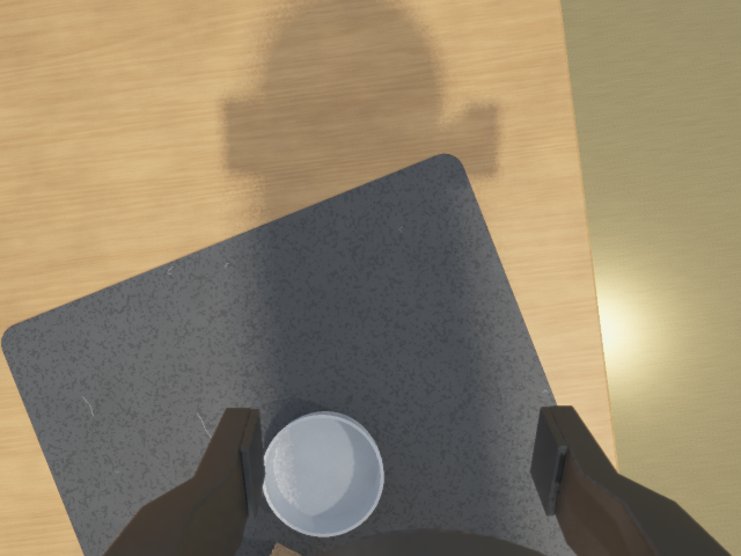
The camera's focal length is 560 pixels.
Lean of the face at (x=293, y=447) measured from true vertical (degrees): 90
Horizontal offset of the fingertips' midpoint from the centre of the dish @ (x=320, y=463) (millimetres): 83
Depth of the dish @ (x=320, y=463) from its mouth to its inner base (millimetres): 16
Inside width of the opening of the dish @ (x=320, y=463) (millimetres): 67
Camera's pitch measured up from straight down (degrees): 2
